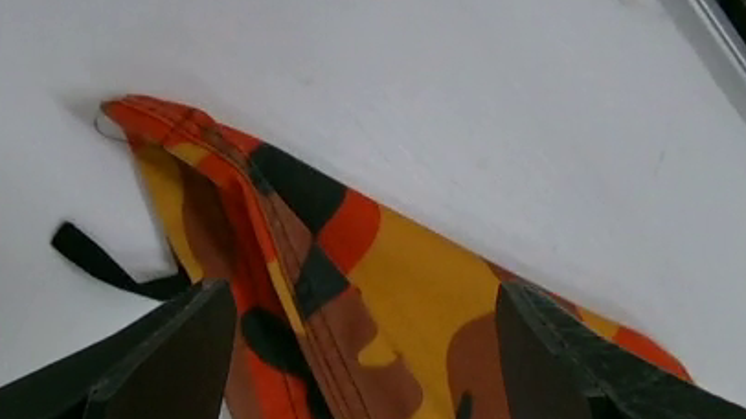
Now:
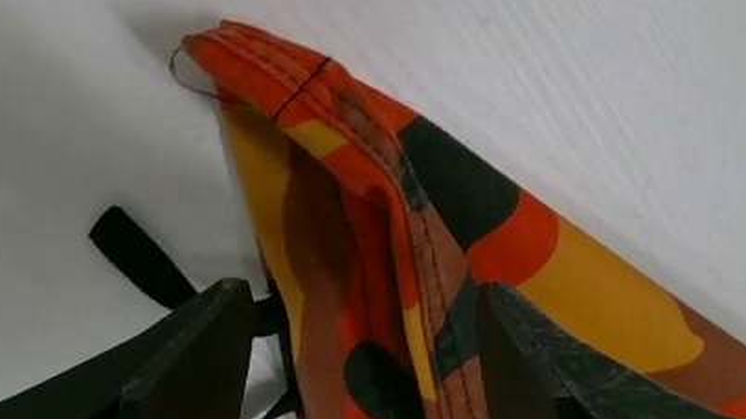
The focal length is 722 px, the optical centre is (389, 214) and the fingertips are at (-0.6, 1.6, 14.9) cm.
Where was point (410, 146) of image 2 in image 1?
[259, 159]
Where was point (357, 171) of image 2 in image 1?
[218, 170]
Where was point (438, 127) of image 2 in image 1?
[280, 149]
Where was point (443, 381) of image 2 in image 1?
[308, 319]
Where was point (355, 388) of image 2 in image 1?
[252, 342]
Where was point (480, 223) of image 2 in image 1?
[322, 213]
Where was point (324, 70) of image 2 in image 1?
[193, 115]
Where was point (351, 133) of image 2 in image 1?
[211, 147]
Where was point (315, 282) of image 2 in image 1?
[210, 263]
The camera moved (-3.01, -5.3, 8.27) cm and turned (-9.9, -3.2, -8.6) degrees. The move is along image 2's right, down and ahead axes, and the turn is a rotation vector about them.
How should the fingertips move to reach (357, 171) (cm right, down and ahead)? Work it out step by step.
Match in image 1: (218, 170)
Lens distortion: small
Without the rotation = (218, 170) rotated by (9.9, 3.2, 8.6) degrees = (274, 21)
Disparity in y = 21 - 171 = -150 px
Pixels from centre = 21 - 214 = -193 px
Depth = (focal length · move down - pixels from centre · move ahead) / disparity = (722 · (-5.3) - (-193) · 8.27) / (-150) = (-3826.6 - (-1596.11)) / (-150) = -2230.49 / (-150) = 14.9 cm
Right of the camera = (x - centre x) · depth / focal length = (357 - 389) · 14.9 / 722 = -0.7 cm
Down from the camera = (y - centre y) · depth / focal length = (171 - 214) · 14.9 / 722 = -0.9 cm
Offset = (right, down, depth) - fingertips = (-0.7, -0.9, 14.9) - (-0.6, 1.6, 14.9) = (-0.1, -2.5, 0.0) cm
Between the fingers? no
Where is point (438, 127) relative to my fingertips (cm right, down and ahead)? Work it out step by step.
Match in image 1: (280, 149)
Lens distortion: small
Without the rotation = (280, 149) rotated by (9.9, 3.2, 8.6) degrees = (339, 8)
Disparity in y = 8 - 127 = -119 px
Pixels from centre = 8 - 214 = -206 px
Depth = (focal length · move down - pixels from centre · move ahead) / disparity = (722 · (-5.3) - (-206) · 8.27) / (-119) = (-3826.6 - (-1703.62)) / (-119) = -2122.98 / (-119) = 17.8 cm
Right of the camera = (x - centre x) · depth / focal length = (438 - 389) · 17.8 / 722 = 1.2 cm
Down from the camera = (y - centre y) · depth / focal length = (127 - 214) · 17.8 / 722 = -2.1 cm
Offset = (right, down, depth) - fingertips = (1.2, -2.1, 17.8) - (-0.6, 1.6, 14.9) = (1.8, -3.7, 2.9) cm
Between the fingers? no
